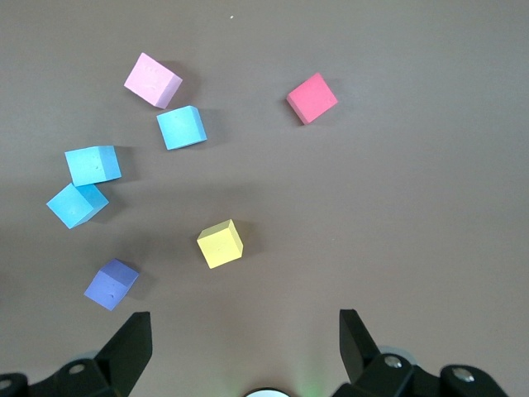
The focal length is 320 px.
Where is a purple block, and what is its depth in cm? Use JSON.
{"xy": [151, 80], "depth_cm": 51.8}
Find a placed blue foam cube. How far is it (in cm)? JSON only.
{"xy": [112, 281], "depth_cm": 58.2}
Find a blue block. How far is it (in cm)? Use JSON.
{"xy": [76, 203], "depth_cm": 55.7}
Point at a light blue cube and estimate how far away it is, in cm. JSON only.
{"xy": [180, 124], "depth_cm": 53.4}
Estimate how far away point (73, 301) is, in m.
0.66
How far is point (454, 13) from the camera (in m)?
0.55
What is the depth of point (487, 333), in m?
0.67
